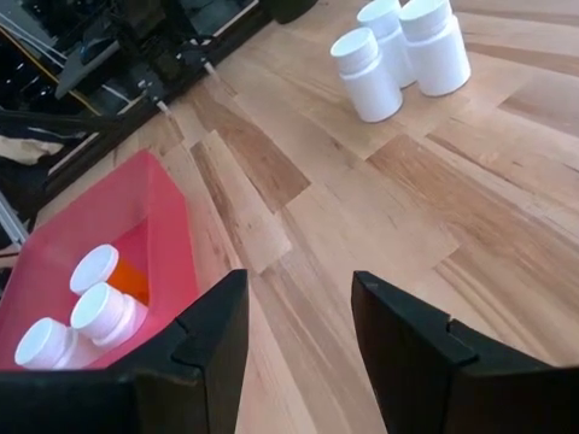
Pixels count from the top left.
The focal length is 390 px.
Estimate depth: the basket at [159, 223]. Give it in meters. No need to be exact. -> 0.32
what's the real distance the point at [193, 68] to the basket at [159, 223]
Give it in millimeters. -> 461
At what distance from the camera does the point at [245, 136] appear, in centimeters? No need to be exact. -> 47
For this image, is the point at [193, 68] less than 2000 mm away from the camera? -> Yes
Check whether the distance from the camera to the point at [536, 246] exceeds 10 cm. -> Yes
